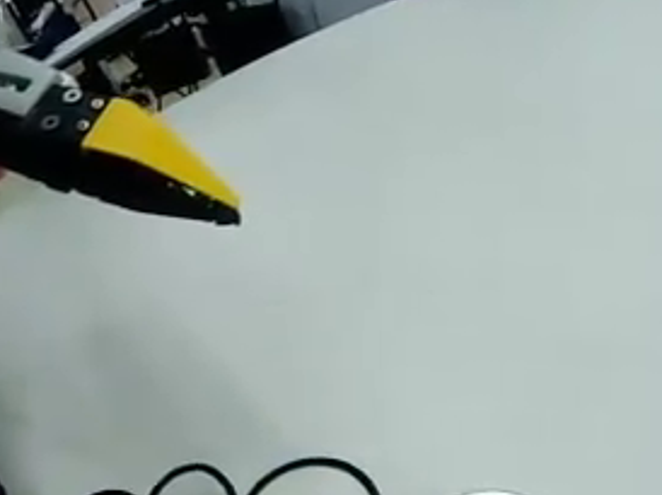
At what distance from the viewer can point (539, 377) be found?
0.149m

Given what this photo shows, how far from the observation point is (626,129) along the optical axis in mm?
247

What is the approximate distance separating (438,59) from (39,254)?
1.137 feet

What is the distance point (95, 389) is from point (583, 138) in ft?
0.899

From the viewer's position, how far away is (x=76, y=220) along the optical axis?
355mm

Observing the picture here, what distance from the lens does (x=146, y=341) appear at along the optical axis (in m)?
0.216

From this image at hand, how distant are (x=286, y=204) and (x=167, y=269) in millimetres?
73

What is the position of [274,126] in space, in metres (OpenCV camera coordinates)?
(-0.040, -0.091, 0.374)

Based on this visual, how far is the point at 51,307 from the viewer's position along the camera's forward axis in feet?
0.868

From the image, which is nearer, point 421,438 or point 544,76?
point 421,438

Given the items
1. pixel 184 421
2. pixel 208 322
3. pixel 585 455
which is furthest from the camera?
pixel 208 322

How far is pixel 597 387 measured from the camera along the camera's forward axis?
140 millimetres

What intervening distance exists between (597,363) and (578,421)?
23mm

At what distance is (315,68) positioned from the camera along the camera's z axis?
459 mm

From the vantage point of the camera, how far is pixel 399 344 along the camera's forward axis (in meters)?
0.177

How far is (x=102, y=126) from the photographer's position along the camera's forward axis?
0.131 meters

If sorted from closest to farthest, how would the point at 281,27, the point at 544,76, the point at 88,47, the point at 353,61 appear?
the point at 544,76
the point at 353,61
the point at 88,47
the point at 281,27

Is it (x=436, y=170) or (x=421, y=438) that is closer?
(x=421, y=438)

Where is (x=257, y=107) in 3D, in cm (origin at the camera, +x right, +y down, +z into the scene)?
(-5.9, -12.0, 42.2)

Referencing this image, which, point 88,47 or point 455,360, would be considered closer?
point 455,360

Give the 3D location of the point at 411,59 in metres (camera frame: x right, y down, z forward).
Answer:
(0.074, -0.159, 0.411)

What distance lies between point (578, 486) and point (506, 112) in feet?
0.758

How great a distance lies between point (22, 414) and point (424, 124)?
27.6cm
